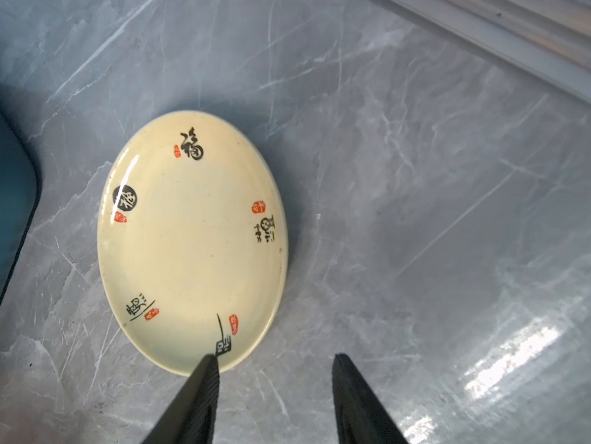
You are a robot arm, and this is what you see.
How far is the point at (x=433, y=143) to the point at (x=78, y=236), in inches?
11.0 in.
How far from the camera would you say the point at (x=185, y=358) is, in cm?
16.5 cm.
